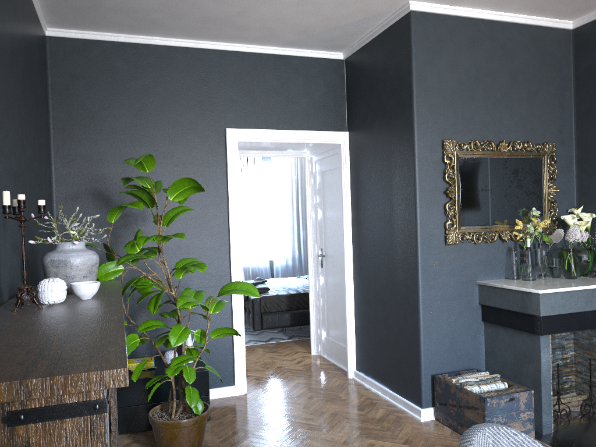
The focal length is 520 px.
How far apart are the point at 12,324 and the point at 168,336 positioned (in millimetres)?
1691

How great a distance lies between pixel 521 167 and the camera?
400 cm

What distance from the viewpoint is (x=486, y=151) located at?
3.87m

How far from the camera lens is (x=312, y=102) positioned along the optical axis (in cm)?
466

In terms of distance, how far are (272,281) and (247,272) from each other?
1.75 meters

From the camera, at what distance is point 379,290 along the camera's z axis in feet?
14.1

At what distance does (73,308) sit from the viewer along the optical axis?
188cm

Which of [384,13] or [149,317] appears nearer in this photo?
[384,13]

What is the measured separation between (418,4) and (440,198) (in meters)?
1.39

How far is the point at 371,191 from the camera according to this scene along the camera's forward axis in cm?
437

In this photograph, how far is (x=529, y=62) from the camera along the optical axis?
159 inches

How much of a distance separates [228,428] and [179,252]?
57.0 inches

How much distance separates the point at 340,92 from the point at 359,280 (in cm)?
173

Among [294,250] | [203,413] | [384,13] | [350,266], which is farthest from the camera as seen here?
[294,250]

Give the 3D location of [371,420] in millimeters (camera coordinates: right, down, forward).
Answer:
(536, 1374, 3756)

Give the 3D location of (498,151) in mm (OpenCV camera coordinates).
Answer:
(1520, -608, 3913)

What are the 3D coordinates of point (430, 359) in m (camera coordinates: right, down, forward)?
(0.97, 0.93, 3.76)

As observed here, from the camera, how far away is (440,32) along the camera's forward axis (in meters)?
3.77

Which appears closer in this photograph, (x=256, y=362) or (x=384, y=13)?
(x=384, y=13)

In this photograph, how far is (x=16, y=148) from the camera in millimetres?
2590

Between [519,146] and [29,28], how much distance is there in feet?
11.5

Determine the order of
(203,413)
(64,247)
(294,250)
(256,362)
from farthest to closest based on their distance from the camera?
(294,250) > (256,362) > (203,413) > (64,247)

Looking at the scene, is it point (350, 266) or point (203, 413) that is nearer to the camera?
point (203, 413)
